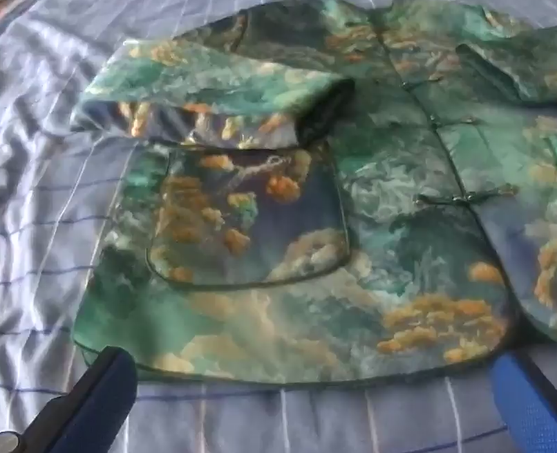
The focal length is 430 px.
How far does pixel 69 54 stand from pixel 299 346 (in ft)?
2.006

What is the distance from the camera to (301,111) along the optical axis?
0.346m

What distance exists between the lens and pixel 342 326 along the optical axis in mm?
240

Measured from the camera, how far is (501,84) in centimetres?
40.9

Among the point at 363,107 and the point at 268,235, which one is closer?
the point at 268,235

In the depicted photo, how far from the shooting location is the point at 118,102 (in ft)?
1.221

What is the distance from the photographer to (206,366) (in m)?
0.228

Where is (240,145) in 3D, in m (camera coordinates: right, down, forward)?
(-0.031, -0.066, 0.345)

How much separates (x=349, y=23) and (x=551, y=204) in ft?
1.270

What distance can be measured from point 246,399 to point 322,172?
17.9cm

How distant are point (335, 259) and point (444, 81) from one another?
28.1 centimetres

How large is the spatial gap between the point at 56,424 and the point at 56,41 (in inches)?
30.59

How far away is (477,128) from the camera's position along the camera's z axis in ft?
1.187

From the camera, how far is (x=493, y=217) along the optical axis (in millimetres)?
288

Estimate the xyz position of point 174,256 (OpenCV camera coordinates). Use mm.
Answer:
(-70, 20, 278)

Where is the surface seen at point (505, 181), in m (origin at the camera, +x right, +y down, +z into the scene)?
(0.185, -0.037, 0.311)

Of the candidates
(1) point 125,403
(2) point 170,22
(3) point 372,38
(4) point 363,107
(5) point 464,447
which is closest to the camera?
(1) point 125,403

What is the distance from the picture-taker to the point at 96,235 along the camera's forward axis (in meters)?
0.324

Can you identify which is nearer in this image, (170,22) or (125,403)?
(125,403)

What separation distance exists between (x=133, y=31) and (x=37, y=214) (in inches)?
17.07

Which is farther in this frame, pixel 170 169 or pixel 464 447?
pixel 170 169

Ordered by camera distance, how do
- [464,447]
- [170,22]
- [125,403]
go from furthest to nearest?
[170,22], [464,447], [125,403]

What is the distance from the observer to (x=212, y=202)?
0.309m
